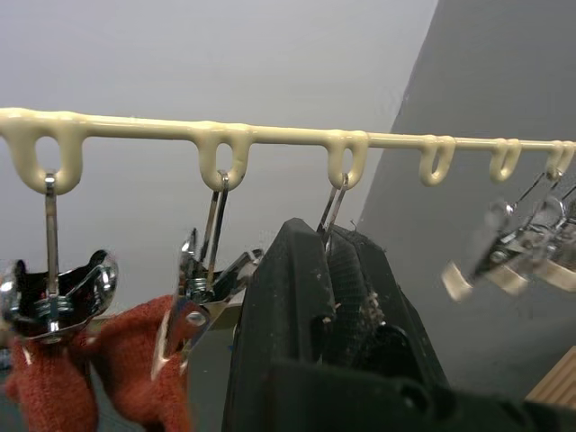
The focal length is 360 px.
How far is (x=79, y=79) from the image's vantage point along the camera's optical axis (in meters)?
0.617

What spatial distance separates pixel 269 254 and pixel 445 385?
4.4 cm

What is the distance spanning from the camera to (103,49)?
0.607 metres

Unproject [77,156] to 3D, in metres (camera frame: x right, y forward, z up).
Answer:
(-0.062, 0.105, 0.018)

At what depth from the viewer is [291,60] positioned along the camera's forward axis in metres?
0.721

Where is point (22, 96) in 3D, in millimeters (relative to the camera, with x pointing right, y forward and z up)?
(-452, 602, 208)

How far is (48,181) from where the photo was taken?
0.104 metres

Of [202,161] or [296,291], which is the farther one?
[202,161]

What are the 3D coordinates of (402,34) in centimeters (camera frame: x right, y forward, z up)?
(25.5, 76.9, 40.2)

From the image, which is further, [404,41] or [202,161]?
[404,41]

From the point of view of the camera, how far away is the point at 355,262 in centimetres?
7.8

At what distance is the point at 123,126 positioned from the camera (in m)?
0.109

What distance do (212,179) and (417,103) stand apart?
864mm

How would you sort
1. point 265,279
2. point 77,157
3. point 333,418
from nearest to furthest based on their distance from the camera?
point 333,418 < point 265,279 < point 77,157

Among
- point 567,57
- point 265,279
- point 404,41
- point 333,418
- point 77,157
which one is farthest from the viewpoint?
point 404,41

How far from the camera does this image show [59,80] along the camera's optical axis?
1.994ft

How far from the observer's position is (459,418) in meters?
0.054

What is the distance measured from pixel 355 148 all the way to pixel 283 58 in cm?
65.9

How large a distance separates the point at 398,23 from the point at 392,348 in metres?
0.847

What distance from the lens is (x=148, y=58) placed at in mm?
636

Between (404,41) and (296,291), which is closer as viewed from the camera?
(296,291)

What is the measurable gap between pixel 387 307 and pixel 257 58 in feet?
2.346

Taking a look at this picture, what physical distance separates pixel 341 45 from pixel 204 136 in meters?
0.729
